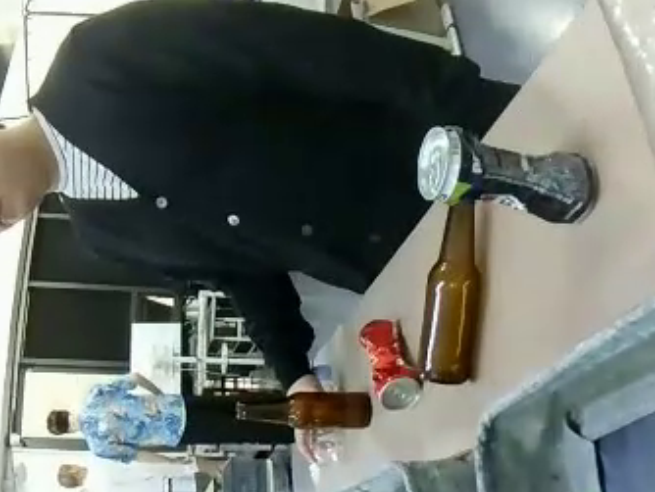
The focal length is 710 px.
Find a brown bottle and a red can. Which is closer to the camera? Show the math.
Brown bottle: at (453, 285), depth ~ 68.7 cm
Red can: at (397, 383), depth ~ 83.1 cm
Compare the depths: 68.7 < 83.1
Closer: brown bottle
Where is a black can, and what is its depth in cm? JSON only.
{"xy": [554, 187], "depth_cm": 51.1}
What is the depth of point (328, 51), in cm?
87.5
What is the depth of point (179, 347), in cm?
541.1
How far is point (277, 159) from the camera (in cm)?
92.6
